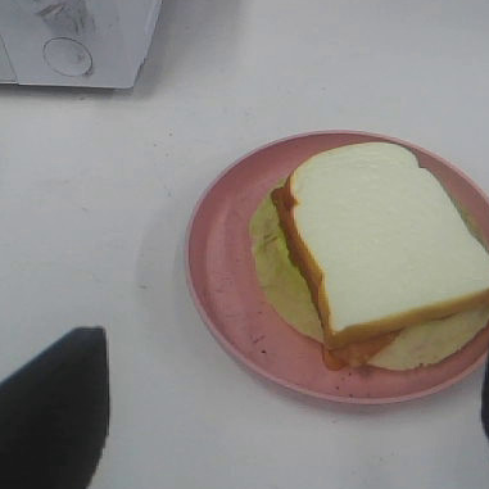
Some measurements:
Sliding the round button near (x=68, y=57) straight sideways out of the frame, which way is the shorter trip, left or right?
A. left
B. right
A
Would recording the width of the round button near (x=68, y=57) in place of the width of the round pink plate near (x=230, y=300) overestimate or underestimate the true width of the round pink plate near (x=230, y=300)?
A. overestimate
B. underestimate
B
If the arm's fingers were set just wide enough for the round button near (x=68, y=57), would they be too narrow for the round pink plate near (x=230, y=300)?
A. no
B. yes
B
To get the round button near (x=68, y=57) more centred, should the arm rotate the camera a bit right?
A. no
B. yes
A
